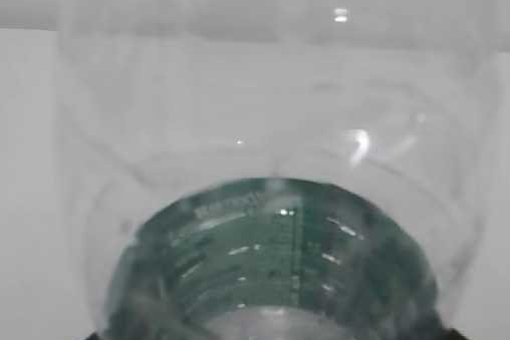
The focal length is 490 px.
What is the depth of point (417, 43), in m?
0.356
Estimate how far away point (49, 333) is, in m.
0.178
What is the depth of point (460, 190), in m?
0.238
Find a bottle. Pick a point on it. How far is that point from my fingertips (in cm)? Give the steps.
Where the fingertips would meet: pixel (270, 324), depth ≈ 12.1 cm
Bottle: pixel (276, 163), depth ≈ 25.2 cm
Forward = object depth - fingertip depth = 25.2 - 12.1 = 13.1 cm
Right of the fingertips ≈ 0.2 cm
Down from the fingertips ≈ -5.5 cm
Total distance = √(forward² + right² + down²) = √(13.1² + 0.2² + (-5.5)²) = 14.2 cm
